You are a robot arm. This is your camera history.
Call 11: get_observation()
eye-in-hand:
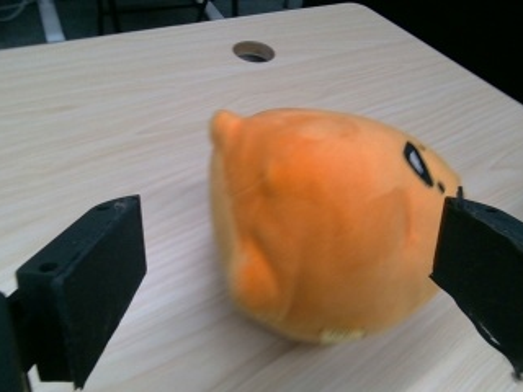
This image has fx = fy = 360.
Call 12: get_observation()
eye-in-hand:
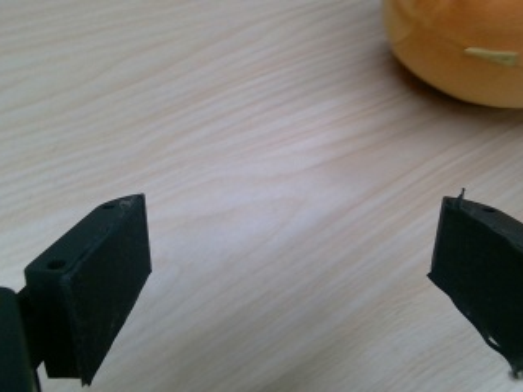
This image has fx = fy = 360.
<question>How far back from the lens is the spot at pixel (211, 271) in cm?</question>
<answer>13.7 cm</answer>
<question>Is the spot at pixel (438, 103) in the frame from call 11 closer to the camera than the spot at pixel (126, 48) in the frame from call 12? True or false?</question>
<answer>false</answer>
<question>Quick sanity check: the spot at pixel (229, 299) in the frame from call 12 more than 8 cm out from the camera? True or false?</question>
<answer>true</answer>
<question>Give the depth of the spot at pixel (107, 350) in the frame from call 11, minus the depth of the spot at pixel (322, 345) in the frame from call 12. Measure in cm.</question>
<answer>6.2 cm</answer>
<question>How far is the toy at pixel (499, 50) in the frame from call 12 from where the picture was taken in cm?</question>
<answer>15.7 cm</answer>
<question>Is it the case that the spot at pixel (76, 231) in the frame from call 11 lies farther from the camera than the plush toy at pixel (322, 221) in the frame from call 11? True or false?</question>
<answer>false</answer>
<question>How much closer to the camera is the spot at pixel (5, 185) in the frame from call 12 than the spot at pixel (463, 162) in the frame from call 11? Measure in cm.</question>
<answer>18.6 cm</answer>
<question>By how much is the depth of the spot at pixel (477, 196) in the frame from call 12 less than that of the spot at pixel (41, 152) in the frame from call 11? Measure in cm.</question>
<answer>10.1 cm</answer>
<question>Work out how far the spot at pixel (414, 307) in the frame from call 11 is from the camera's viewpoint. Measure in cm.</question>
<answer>16.5 cm</answer>
